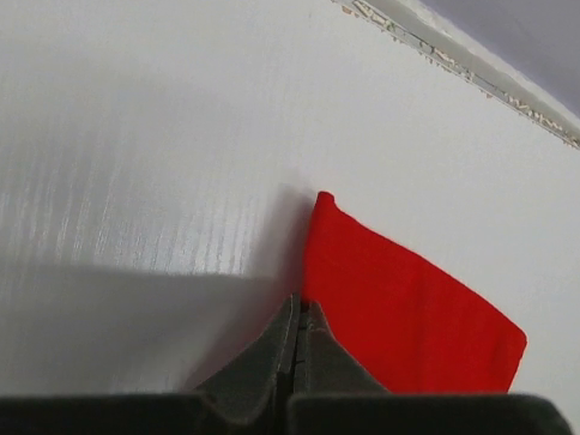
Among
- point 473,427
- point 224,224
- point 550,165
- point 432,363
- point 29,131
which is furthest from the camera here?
point 550,165

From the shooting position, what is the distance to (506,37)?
8.37 inches

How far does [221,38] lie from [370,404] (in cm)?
13.8

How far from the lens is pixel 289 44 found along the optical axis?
163 millimetres

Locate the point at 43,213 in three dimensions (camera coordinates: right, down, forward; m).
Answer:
(-0.064, -0.001, 0.126)

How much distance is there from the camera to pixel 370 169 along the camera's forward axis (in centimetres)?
18.4

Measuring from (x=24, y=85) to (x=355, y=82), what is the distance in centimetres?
10.7

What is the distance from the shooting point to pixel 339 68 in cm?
17.4

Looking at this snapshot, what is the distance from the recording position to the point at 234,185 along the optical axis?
0.15 meters

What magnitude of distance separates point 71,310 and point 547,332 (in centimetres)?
25.4

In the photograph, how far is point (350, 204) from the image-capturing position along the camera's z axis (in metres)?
0.18

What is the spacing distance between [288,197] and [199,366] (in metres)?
0.06

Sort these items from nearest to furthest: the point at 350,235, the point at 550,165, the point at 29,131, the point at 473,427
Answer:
the point at 473,427, the point at 29,131, the point at 350,235, the point at 550,165

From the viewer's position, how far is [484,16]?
201 mm

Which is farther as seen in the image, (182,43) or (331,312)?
(331,312)

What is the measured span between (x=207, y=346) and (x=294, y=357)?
0.06 metres

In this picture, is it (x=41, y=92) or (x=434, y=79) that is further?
(x=434, y=79)

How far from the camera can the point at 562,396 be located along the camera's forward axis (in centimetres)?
28.0

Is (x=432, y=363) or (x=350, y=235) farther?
(x=432, y=363)

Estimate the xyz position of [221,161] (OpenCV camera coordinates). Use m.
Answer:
(-0.021, -0.018, 0.151)

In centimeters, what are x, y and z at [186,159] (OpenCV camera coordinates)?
(-3.1, -1.7, 14.5)

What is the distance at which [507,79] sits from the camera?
0.23 metres

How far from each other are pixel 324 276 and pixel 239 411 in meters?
0.10
